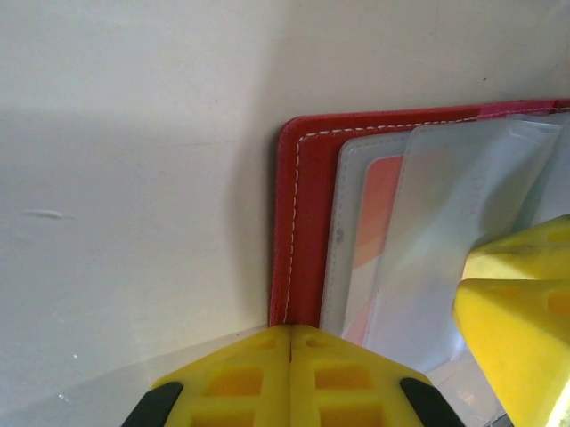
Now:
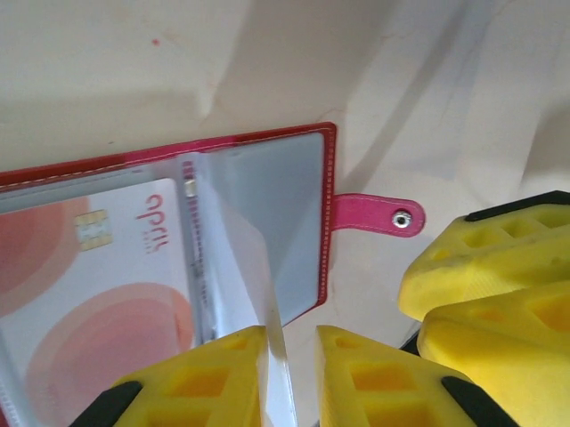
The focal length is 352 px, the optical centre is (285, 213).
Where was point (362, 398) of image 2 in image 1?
on the gripper
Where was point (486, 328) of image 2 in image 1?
moved
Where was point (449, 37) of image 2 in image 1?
out of view
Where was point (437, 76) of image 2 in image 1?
out of view
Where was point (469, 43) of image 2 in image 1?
out of view
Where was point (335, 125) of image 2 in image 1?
out of view
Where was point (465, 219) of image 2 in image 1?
moved
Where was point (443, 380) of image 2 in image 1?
on the gripper
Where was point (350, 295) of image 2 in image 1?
hidden
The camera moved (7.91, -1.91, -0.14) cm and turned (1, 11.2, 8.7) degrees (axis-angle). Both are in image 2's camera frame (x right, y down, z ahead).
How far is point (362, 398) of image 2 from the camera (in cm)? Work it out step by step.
In image 1: it moves with the camera, so can't triangulate
Depth by eye ~ 5.8 cm
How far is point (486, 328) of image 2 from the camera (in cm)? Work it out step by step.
In image 1: it moved, so can't triangulate
Depth by eye ~ 8.1 cm
